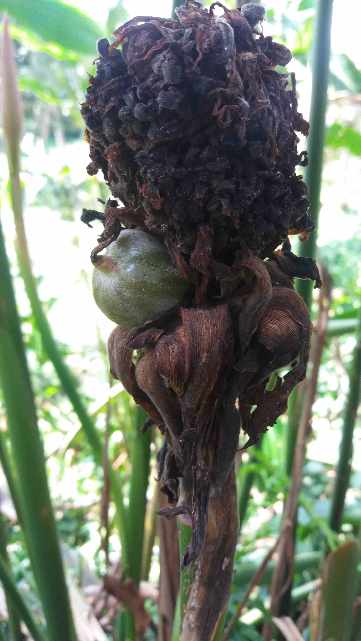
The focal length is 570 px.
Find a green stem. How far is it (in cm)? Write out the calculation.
Position in the image: (56, 356)
Opposite edges: (8, 157), (126, 561)
Size in the image = √((126 − 8)² + (561 − 157)²) = 421 px
Physical size ≈ 18.5 cm
Depth = focal length × physical size / size in the image = 570 × 18.5 / 421 = 25.0 cm
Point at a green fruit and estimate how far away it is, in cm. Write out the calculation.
Position in the image: (136, 279)
Opposite edges: (131, 327), (141, 232)
Size in the image = √((141 − 131)² + (327 − 232)²) = 96 px
Physical size ≈ 2.7 cm
Depth = focal length × physical size / size in the image = 570 × 2.7 / 96 = 16.0 cm
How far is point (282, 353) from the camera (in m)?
0.16
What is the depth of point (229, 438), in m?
0.16
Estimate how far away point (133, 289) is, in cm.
16.0
